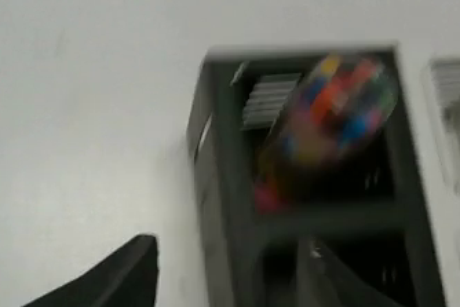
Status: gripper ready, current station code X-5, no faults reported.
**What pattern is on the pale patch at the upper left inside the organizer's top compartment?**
Parallel stripes

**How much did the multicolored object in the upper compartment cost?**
Can't tell from the photo

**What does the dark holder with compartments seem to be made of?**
It seems to be made of plastic.

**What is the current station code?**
X-5

